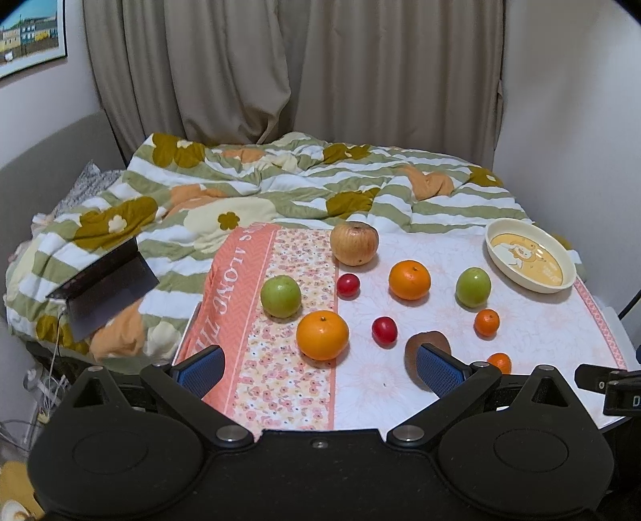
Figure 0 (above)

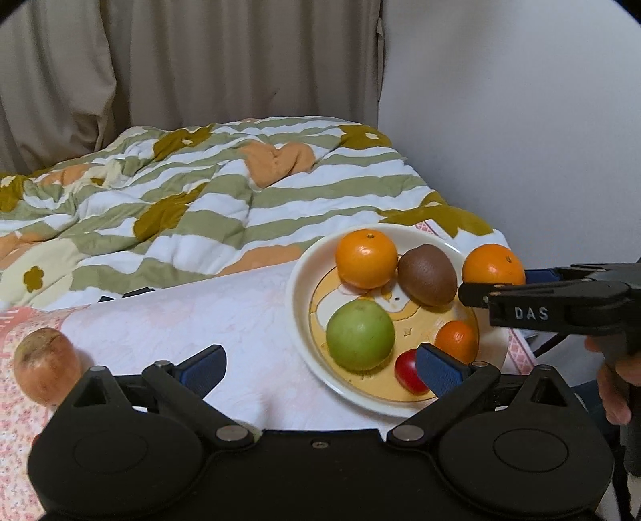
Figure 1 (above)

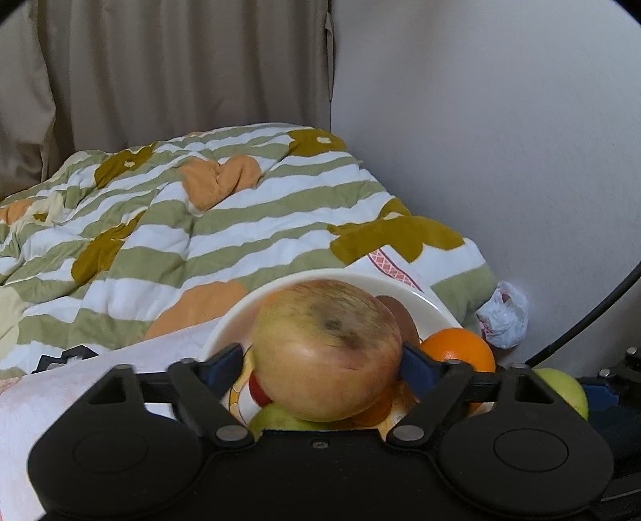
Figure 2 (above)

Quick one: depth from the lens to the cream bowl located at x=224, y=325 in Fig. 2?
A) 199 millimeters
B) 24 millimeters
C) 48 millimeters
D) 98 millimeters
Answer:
A)
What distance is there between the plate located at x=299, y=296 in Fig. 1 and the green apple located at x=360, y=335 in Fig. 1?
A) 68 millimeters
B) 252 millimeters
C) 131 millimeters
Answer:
A)
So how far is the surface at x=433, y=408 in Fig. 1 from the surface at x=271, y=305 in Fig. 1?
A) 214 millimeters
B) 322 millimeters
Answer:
A)
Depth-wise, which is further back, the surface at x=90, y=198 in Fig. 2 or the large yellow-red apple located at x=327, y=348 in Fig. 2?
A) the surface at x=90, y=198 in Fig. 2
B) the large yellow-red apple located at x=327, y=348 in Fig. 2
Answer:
A)
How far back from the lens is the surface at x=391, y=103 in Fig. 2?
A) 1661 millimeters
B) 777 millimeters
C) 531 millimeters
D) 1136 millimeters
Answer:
B)
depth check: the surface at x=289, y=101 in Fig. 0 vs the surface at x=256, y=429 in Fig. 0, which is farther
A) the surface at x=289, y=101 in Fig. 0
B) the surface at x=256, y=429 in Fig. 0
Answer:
A)
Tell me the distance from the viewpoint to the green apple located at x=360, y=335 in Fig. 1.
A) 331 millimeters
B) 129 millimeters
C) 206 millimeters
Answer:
C)
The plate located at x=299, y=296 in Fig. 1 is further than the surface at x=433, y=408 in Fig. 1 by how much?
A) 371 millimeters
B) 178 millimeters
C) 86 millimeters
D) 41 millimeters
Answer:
B)
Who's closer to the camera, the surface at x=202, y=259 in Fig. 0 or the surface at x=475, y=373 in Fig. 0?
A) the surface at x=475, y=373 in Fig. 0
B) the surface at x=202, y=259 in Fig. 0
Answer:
A)
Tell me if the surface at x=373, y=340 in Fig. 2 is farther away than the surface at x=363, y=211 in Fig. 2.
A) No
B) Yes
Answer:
A)
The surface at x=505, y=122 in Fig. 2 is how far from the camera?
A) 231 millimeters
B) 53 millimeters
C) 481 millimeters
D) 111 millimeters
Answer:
C)
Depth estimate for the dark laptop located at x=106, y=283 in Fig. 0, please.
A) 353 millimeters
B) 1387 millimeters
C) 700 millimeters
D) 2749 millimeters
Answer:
C)
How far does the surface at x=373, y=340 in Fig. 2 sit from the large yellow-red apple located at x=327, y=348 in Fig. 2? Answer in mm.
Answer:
20 millimeters
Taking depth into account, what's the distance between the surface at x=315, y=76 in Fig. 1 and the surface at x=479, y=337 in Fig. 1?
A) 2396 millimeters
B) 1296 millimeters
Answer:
B)
